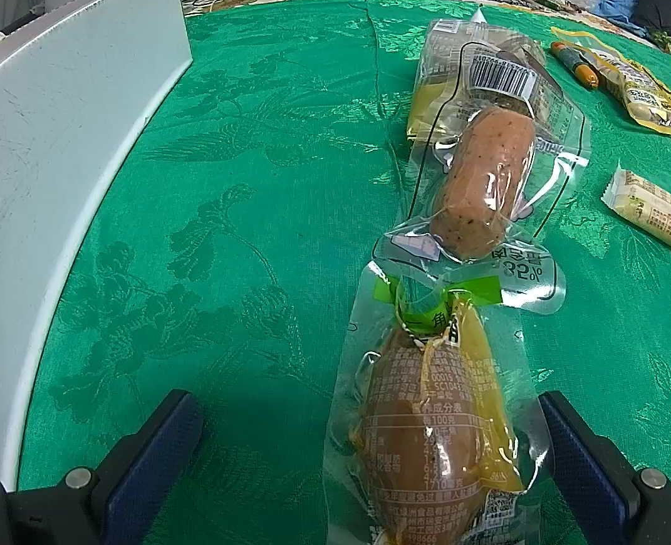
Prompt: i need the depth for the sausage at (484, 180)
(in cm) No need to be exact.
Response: 13 cm

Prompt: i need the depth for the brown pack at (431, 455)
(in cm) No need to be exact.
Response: 8 cm

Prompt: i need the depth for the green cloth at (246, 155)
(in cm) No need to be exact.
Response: 20 cm

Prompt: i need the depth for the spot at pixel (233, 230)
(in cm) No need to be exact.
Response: 16 cm

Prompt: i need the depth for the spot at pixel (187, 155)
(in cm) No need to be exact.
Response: 20 cm

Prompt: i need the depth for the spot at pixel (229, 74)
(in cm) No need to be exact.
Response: 27 cm

